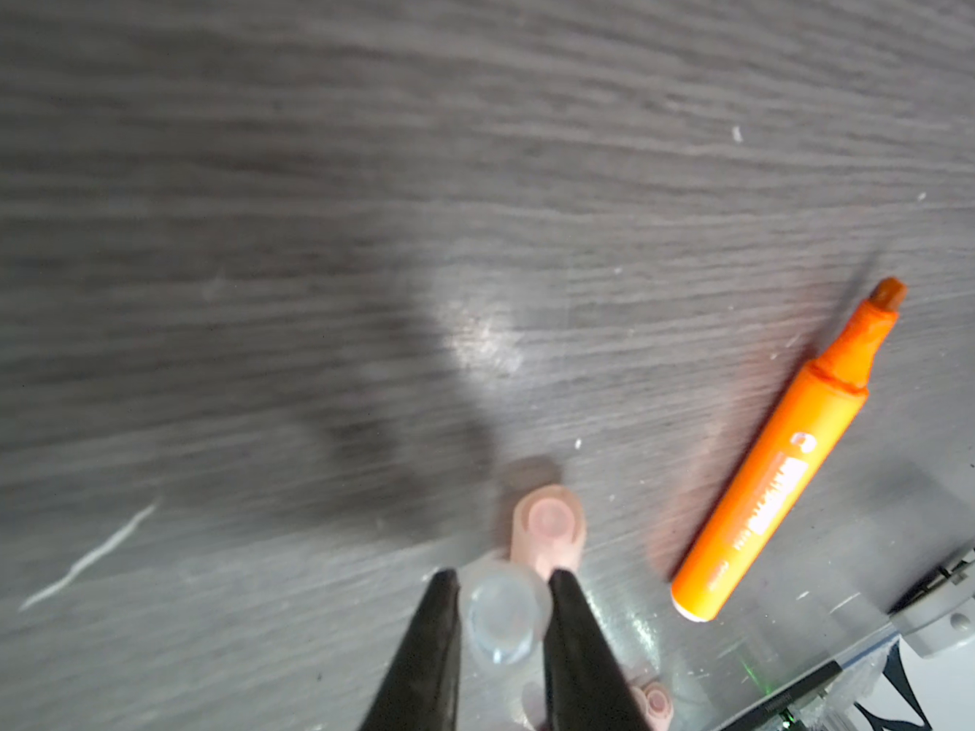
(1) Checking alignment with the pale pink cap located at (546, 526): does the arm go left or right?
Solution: right
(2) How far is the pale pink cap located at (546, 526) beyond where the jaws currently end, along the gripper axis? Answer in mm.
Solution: 12
